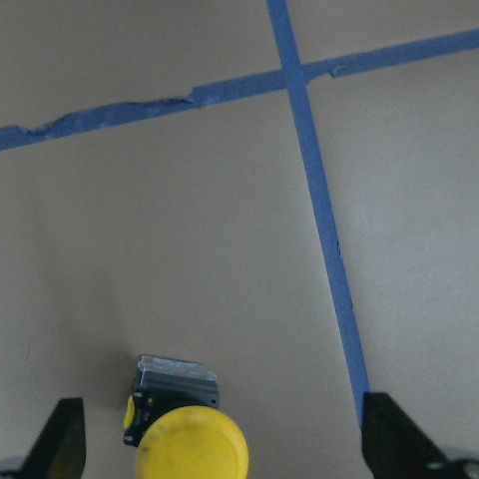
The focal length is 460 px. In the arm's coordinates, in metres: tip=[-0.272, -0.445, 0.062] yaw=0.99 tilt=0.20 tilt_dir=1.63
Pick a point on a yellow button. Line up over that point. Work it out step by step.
Yellow button: pixel (189, 441)
Going straight down, the gripper lands at: (219, 407)
Offset right in the image ≈ -0.013 m
Offset up in the image ≈ -0.006 m
Image right, in the arm's axes = (cos(yaw), sin(yaw)) = (cos(0.99), sin(0.99)) = (0.549, 0.836)
Image up, in the arm's axes = (-sin(yaw), cos(yaw)) = (-0.836, 0.549)
Move = offset right × image right + offset up × image up = -0.013 × (0.549, 0.836) + (-0.006) × (-0.836, 0.549) = (-0.002, -0.014) m
Goal = tip + move = (-0.272, -0.445) + (-0.002, -0.014) = (-0.274, -0.459) m
Length of the move = √((-0.002)² + (-0.014)²) = 0.014 m
Lined up before moving (within 0.02 m)? 0.014 < 0.02, so yes
